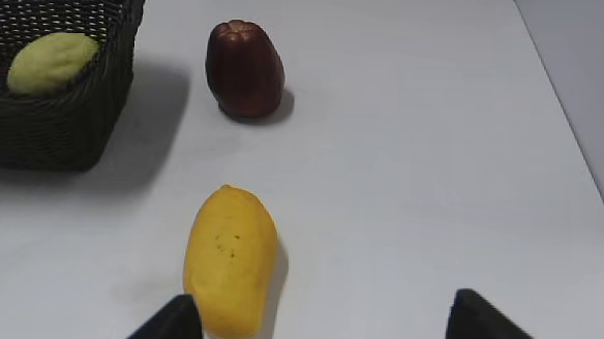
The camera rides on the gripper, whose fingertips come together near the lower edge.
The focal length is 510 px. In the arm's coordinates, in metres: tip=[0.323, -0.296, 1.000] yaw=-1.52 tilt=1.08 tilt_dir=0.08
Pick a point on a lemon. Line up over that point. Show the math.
Lemon: at (51, 62)
Spot straight below the gripper: below the picture
Error right in the picture ≈ -0.243 m
Error up in the picture ≈ 0.341 m
Picture right, in the arm's axes = (cos(yaw), sin(yaw)) = (cos(-1.52), sin(-1.52)) = (0.051, -0.999)
Picture up, in the arm's axes = (-sin(yaw), cos(yaw)) = (0.999, 0.051)
Move = error right × picture right + error up × picture up = -0.243 × (0.051, -0.999) + 0.341 × (0.999, 0.051) = (0.328, 0.260) m
New position = tip + move = (0.323, -0.296) + (0.328, 0.260) = (0.651, -0.036) m
Length of the move = √(0.328² + 0.260²) = 0.419 m
Lined up already (within 0.02 m)? 0.419 ≥ 0.02, so no
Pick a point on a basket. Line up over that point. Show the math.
Basket: at (72, 134)
Spot straight below the gripper: below the picture
Error right in the picture ≈ -0.206 m
Error up in the picture ≈ 0.259 m
Picture right, in the arm's axes = (cos(yaw), sin(yaw)) = (cos(-1.52), sin(-1.52)) = (0.051, -0.999)
Picture up, in the arm's axes = (-sin(yaw), cos(yaw)) = (0.999, 0.051)
Move = error right × picture right + error up × picture up = -0.206 × (0.051, -0.999) + 0.259 × (0.999, 0.051) = (0.248, 0.219) m
New position = tip + move = (0.323, -0.296) + (0.248, 0.219) = (0.571, -0.077) m
Length of the move = √(0.248² + 0.219²) = 0.331 m
Lined up already (within 0.02 m)? 0.331 ≥ 0.02, so no
